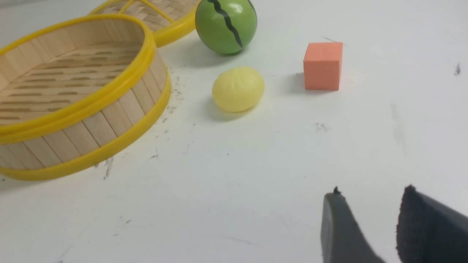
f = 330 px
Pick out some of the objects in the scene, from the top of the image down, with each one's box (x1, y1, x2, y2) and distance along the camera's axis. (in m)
1. green watermelon ball: [195, 0, 257, 54]; 0.365 m
2. bamboo steamer basket: [0, 14, 171, 180]; 0.373 m
3. orange cube: [303, 42, 343, 91]; 0.300 m
4. yellow ball: [212, 66, 265, 113]; 0.310 m

